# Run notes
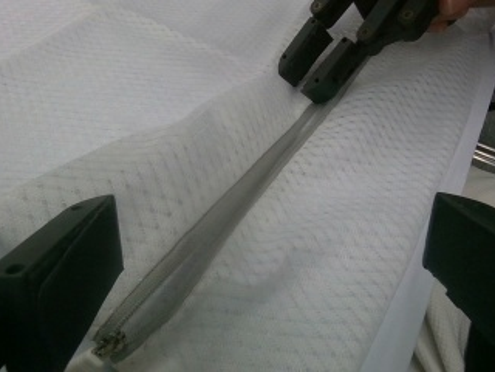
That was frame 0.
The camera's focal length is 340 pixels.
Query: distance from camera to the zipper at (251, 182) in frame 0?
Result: Approx. 18.7 centimetres
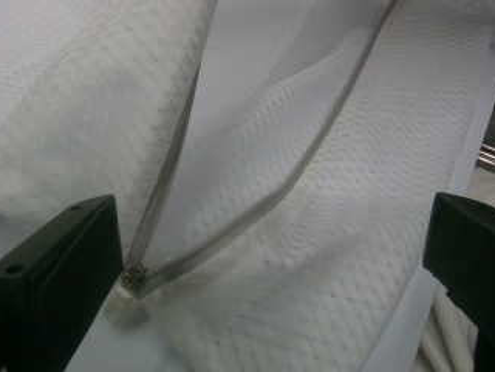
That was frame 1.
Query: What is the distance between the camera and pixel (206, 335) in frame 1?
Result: Approx. 14.3 centimetres
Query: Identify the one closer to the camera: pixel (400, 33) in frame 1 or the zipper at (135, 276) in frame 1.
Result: The zipper at (135, 276) in frame 1
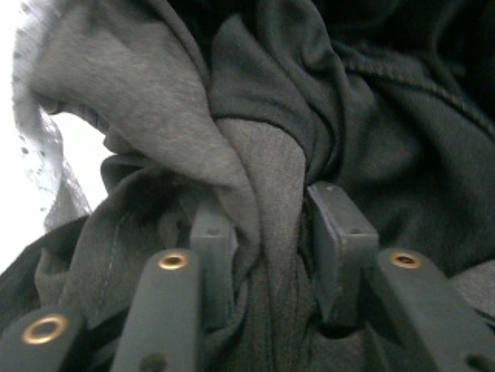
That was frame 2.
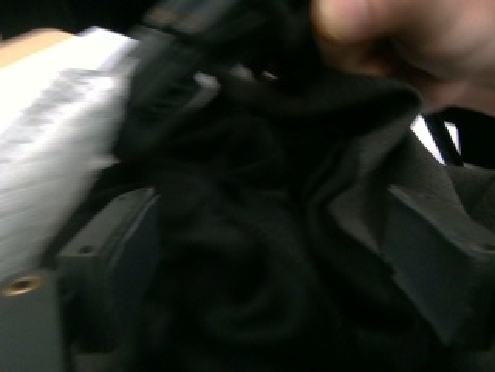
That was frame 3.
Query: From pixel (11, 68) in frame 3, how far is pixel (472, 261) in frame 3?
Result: Approx. 50.2 centimetres
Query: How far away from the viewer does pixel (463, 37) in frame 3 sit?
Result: Approx. 13.2 centimetres
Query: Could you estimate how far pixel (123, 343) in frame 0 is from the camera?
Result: Approx. 11.9 centimetres
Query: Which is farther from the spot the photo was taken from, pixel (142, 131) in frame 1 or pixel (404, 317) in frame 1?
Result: Pixel (404, 317) in frame 1
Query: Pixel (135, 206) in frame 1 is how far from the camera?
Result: Approx. 11.8 centimetres
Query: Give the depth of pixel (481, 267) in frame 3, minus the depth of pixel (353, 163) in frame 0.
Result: -13.6 centimetres
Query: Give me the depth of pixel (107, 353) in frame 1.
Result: Approx. 14.0 centimetres
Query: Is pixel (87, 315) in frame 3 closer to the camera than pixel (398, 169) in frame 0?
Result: Yes
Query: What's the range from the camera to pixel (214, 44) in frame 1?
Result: Approx. 27.5 centimetres
